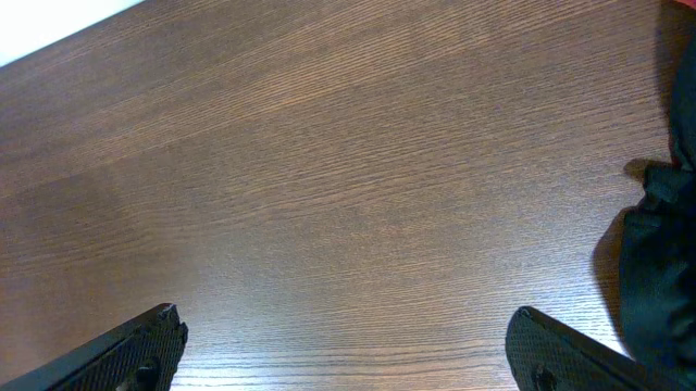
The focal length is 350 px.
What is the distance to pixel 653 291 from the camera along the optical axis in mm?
253

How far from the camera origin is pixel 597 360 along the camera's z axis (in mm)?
64

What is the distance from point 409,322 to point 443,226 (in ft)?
0.313

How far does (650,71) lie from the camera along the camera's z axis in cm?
26.2

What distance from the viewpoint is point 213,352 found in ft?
1.268

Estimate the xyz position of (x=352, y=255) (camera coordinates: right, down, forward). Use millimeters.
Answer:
(8, 58, 334)

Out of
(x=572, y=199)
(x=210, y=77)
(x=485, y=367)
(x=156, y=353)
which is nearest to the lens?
(x=156, y=353)

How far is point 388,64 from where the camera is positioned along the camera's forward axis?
310 millimetres

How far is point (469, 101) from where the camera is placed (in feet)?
0.970

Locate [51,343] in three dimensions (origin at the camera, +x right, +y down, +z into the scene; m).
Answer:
(-0.378, 0.193, 0.451)

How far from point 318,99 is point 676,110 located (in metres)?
0.277

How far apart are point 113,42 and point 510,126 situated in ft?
1.365

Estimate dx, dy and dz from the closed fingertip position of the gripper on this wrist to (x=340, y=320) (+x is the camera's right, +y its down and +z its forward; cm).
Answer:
(-0.4, 8.9, 24.9)

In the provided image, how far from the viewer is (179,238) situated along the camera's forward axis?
1.260 ft

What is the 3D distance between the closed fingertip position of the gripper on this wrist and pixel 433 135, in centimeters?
24.0

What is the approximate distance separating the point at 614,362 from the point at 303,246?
298mm

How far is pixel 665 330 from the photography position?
0.861ft

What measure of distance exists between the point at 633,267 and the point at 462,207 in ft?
0.423

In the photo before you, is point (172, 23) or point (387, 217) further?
point (172, 23)

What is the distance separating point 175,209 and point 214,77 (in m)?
0.146

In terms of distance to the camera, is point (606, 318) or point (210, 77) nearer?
point (606, 318)

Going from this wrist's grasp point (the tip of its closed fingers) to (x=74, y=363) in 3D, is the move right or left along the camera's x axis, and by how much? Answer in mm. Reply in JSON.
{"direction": "left", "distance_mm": 47}

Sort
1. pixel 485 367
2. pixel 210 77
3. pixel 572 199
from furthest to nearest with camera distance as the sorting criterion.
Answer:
pixel 210 77 > pixel 485 367 > pixel 572 199

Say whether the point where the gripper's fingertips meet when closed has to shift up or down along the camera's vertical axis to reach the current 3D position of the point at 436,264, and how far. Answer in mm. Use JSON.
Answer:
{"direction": "down", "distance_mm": 28}

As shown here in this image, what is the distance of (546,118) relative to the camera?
11.11 inches

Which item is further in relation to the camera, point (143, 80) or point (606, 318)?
point (143, 80)

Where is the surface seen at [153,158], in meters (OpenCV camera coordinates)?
(-0.209, -0.040, 0.383)
